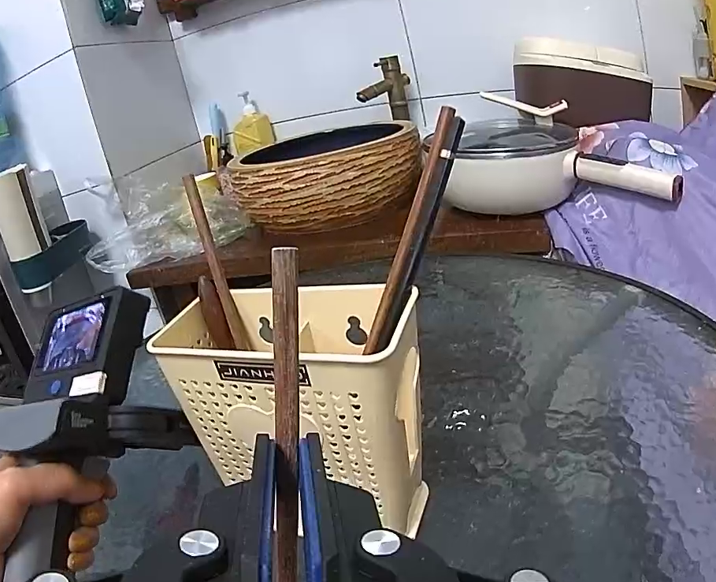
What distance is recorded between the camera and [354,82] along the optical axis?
1.11 metres

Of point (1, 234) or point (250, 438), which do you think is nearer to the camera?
point (250, 438)

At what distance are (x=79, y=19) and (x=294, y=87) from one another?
54.5 centimetres

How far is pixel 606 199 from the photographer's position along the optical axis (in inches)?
27.12

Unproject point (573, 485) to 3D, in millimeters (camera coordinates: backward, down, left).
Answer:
(-300, 132, -158)

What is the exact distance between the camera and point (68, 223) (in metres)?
0.90

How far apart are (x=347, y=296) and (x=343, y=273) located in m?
0.42

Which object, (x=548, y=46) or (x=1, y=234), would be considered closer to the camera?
(x=1, y=234)

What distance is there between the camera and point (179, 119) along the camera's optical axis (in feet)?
3.69

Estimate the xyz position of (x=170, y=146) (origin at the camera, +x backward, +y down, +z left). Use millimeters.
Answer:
(-1088, -362, 447)

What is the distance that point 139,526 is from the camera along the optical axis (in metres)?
0.32

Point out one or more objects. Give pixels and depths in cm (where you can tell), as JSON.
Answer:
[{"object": "dark wooden chopstick", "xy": [285, 332], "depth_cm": 12.5}, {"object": "basket", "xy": [306, 397]}]

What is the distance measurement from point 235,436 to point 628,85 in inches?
37.28

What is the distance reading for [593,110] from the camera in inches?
32.00

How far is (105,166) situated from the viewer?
2.838 feet

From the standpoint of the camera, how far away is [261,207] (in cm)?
85.3

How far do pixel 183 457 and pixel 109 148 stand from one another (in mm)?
743

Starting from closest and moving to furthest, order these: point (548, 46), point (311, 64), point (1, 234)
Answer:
point (1, 234) < point (548, 46) < point (311, 64)
